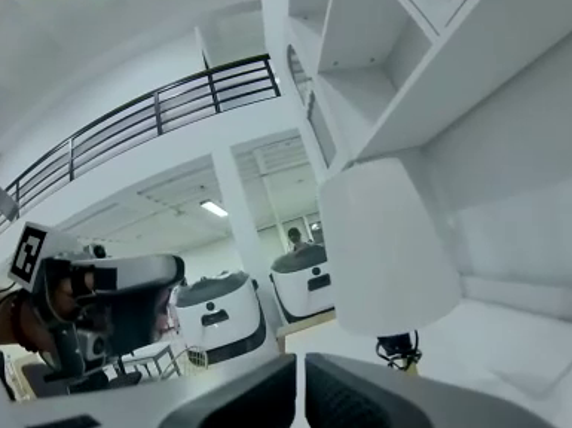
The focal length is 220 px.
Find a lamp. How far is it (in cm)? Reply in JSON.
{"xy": [388, 247], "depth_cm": 20.5}
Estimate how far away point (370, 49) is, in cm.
53.2
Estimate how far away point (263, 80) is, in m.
2.526
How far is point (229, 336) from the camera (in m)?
1.256
